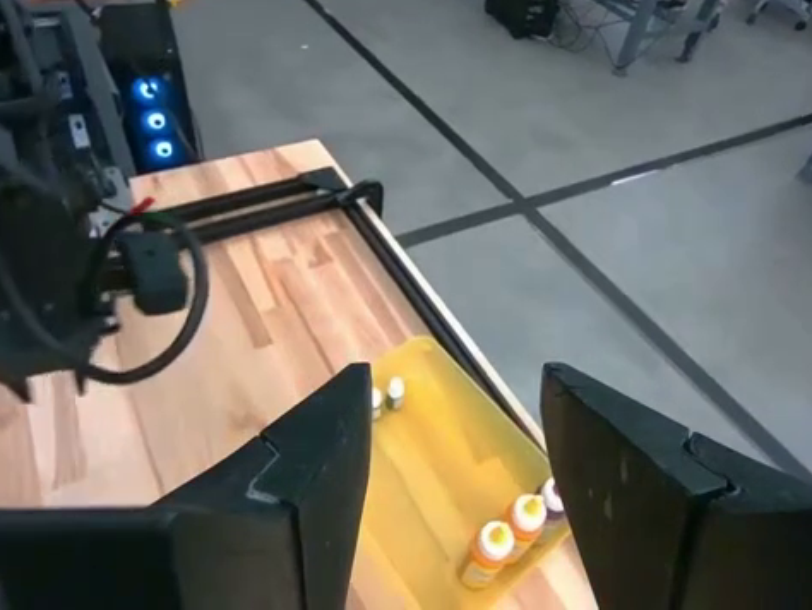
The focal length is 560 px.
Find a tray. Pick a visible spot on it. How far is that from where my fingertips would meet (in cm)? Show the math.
Where the fingertips would meet: pixel (467, 391), depth ≈ 10.9 cm
Tray: pixel (458, 461), depth ≈ 60.2 cm
Forward = object depth - fingertip depth = 60.2 - 10.9 = 49.3 cm
Right of the fingertips ≈ 3.8 cm
Down from the fingertips ≈ 15.9 cm
Straight-line distance = sqrt(forward^2 + right^2 + down^2) = sqrt(49.3^2 + 3.8^2 + 15.9^2) = 51.9 cm
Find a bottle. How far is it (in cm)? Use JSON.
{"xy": [526, 514], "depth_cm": 46.9}
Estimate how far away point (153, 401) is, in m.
0.610
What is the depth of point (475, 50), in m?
3.347
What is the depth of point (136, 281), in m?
0.365
